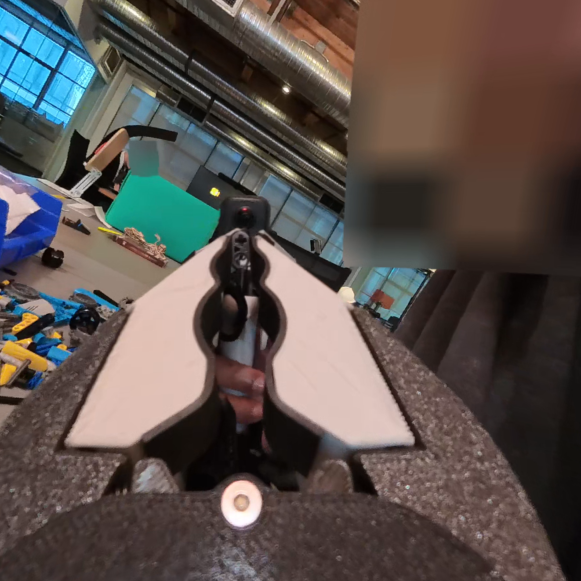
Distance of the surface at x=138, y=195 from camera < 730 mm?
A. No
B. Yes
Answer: A. No
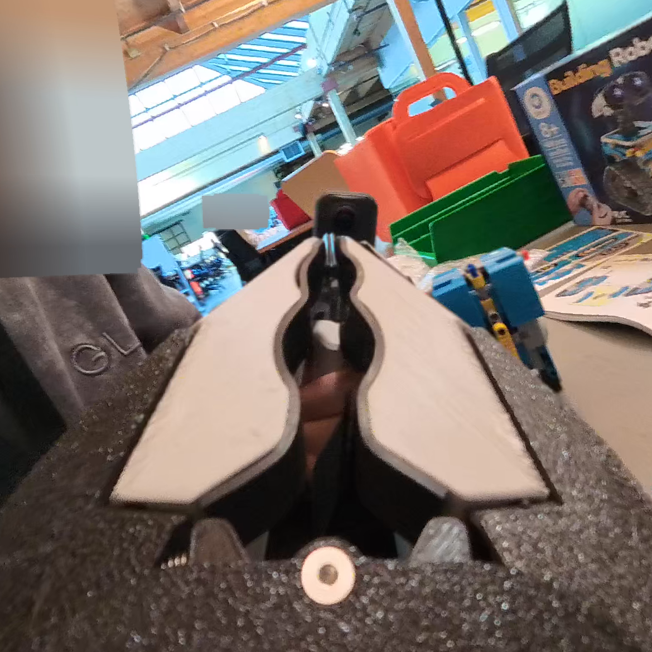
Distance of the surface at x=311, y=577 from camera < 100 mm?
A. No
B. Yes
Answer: B. Yes
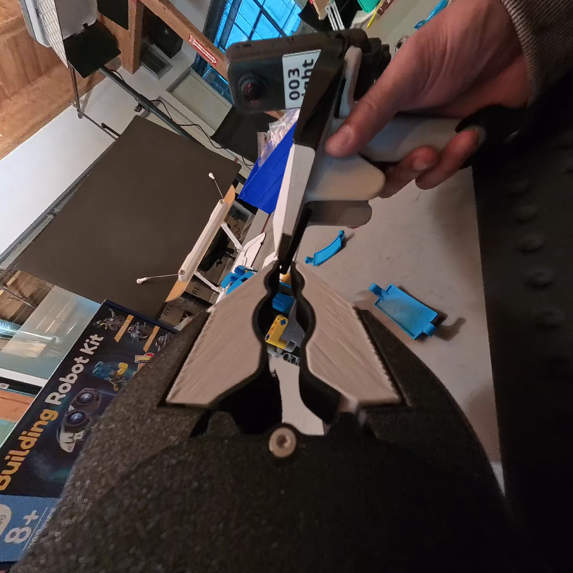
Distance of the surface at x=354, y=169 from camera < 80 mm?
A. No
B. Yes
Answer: A. No
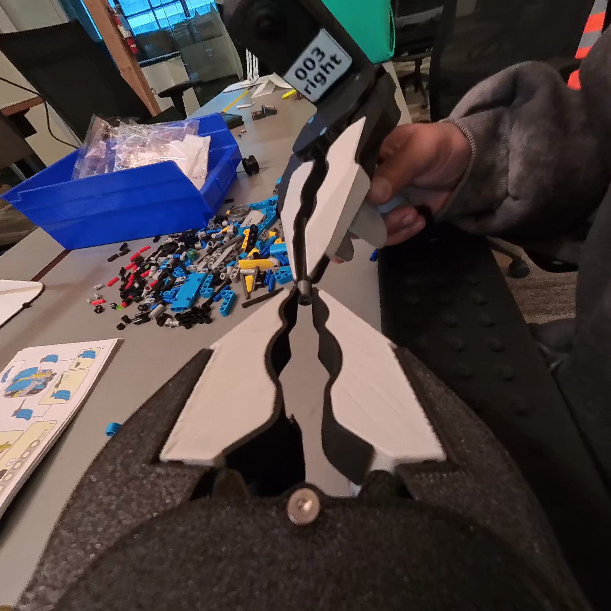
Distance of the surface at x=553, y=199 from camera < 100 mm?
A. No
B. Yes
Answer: A. No
